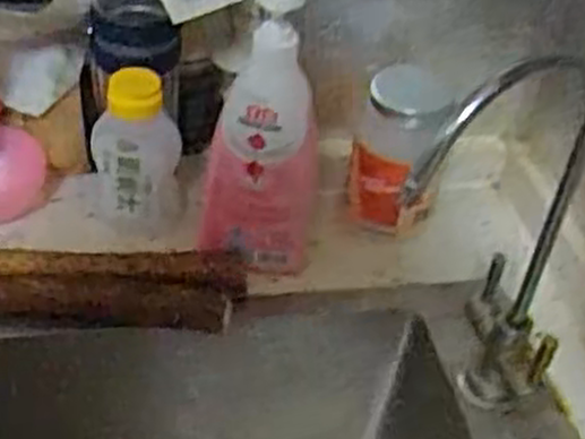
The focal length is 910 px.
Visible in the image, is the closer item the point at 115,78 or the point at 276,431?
the point at 115,78

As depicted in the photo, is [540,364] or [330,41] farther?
[330,41]

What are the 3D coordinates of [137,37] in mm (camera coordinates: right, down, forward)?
(-114, -134, 661)

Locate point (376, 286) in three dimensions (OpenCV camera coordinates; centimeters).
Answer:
(6.3, 5.1, 69.4)

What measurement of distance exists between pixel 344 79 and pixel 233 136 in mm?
139

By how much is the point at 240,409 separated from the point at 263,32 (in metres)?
0.31

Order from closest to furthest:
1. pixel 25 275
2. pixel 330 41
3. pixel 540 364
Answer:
pixel 540 364
pixel 25 275
pixel 330 41

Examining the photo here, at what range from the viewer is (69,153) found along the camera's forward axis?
73.9cm

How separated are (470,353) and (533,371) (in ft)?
0.24

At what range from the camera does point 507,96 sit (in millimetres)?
753

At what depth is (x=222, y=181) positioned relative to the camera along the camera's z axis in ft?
2.15

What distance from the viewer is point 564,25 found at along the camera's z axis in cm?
70.2

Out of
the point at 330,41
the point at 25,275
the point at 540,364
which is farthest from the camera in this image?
the point at 330,41

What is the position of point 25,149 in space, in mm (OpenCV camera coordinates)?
(-223, -58, 742)

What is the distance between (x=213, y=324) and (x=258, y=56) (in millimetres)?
189

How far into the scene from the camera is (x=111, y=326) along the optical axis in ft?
2.11

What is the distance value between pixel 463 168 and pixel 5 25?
1.282 feet

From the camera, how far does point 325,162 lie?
2.509 ft

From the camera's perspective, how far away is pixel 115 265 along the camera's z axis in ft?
2.17

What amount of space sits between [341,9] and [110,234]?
0.817 feet

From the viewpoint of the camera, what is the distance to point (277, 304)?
2.220 ft

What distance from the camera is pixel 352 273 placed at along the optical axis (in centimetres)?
70.3
